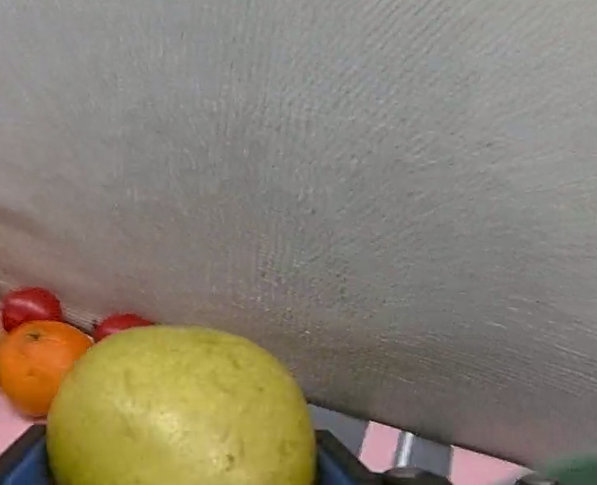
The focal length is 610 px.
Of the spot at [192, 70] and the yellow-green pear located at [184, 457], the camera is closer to the yellow-green pear located at [184, 457].
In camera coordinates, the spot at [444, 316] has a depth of 20 cm.
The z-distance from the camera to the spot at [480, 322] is 19 cm.
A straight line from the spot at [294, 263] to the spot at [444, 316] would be 5 cm long.
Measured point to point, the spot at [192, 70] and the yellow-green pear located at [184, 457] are 12 cm apart.
